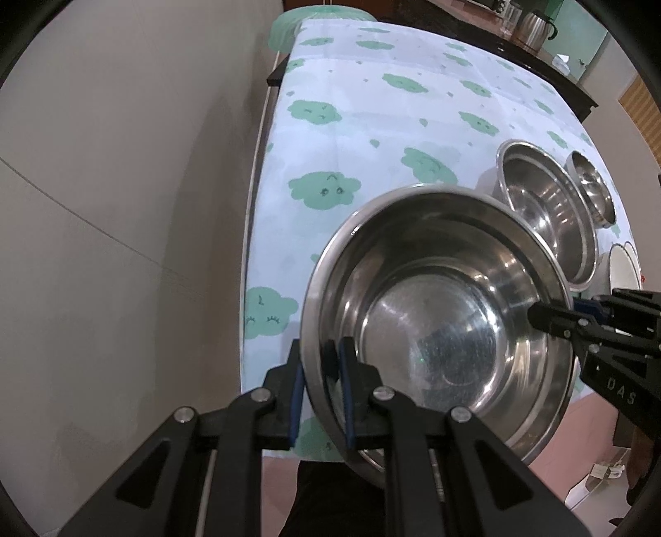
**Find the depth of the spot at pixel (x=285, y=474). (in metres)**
0.858 m.

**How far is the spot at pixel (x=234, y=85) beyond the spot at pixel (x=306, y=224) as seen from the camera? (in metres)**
0.459 m.

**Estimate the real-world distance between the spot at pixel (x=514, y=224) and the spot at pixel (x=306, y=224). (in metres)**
0.173 m.

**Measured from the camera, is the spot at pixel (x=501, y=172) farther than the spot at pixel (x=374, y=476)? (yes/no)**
Yes.

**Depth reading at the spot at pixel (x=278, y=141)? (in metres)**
0.249 m.

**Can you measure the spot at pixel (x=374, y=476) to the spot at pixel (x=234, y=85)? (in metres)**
1.069 m.

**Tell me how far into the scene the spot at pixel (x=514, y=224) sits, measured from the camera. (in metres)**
0.136 m.

